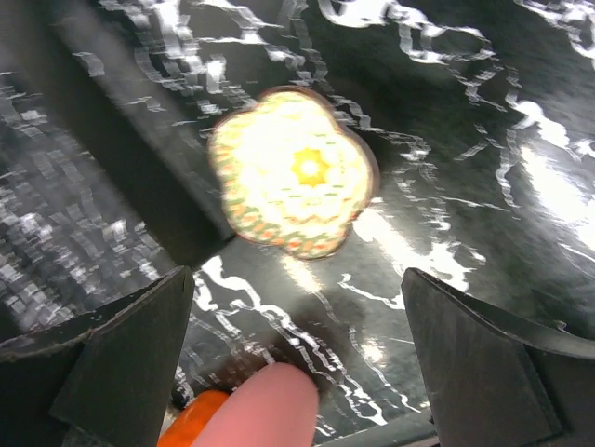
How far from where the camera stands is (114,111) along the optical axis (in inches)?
9.65

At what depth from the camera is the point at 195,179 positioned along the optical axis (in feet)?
0.934

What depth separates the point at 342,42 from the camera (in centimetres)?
20.2

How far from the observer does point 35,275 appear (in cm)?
45.9

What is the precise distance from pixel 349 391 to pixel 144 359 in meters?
0.244

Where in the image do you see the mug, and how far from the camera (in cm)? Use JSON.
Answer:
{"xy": [264, 411], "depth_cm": 27.2}

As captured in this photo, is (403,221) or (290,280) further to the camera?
(290,280)

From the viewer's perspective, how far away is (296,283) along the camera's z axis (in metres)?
0.284

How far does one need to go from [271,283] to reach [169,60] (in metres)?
0.181

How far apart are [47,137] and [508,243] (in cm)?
39.5

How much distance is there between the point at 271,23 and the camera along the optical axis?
0.214m

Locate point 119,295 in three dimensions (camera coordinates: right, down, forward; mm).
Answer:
(-199, 74, 395)

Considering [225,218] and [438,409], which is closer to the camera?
[438,409]

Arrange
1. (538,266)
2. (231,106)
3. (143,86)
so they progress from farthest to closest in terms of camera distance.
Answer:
(143,86)
(231,106)
(538,266)

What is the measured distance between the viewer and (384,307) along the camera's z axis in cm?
25.9

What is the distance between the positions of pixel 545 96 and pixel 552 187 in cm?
4.6

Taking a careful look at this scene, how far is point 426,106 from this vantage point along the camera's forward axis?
0.647ft

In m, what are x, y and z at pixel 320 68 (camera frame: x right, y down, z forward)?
(0.011, -0.093, 0.213)
